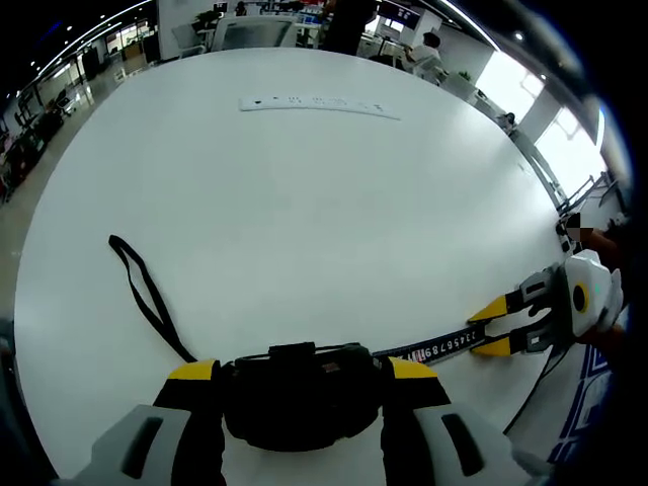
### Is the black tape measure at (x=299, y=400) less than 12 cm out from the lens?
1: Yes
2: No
1: Yes

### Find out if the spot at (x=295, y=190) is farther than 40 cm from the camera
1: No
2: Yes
1: No

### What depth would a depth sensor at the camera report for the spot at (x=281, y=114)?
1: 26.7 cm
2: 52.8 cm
1: 26.7 cm

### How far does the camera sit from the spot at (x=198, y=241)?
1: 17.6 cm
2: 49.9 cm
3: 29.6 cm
1: 17.6 cm

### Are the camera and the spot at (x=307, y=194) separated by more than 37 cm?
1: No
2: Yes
1: No

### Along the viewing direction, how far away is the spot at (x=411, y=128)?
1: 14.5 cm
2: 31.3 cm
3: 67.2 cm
2: 31.3 cm

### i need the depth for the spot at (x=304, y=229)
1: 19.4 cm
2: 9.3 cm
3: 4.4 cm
1: 19.4 cm

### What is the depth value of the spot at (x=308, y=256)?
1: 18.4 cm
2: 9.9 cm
1: 18.4 cm

